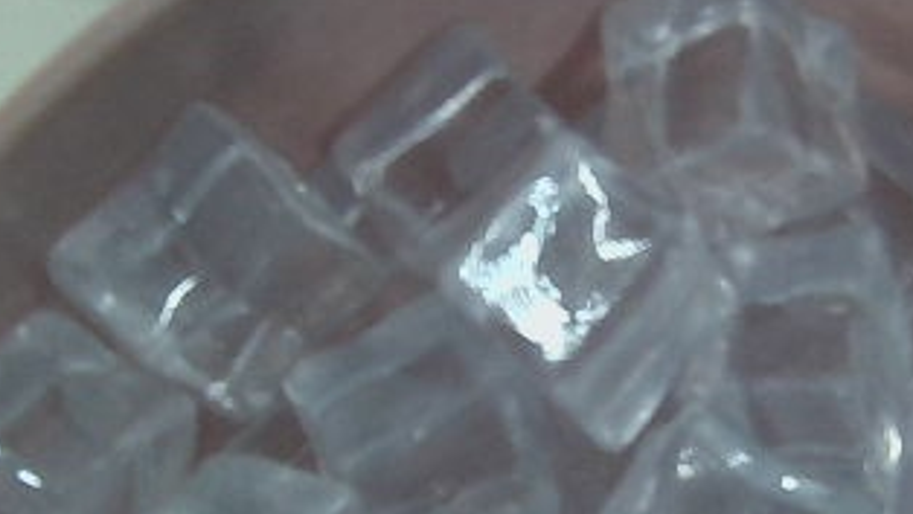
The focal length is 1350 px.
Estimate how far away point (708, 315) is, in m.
0.146
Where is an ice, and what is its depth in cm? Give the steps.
Location: (210, 268)
Opposite edges: (129, 183), (303, 354)
Apparent size = √((303 - 129)² + (354 - 183)²) = 244 px
True size ≈ 2.5 cm
Depth = focal length × true size / apparent size = 1350 × 2.5 / 244 = 13.8 cm
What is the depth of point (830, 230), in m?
0.149
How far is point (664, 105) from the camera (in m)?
0.146
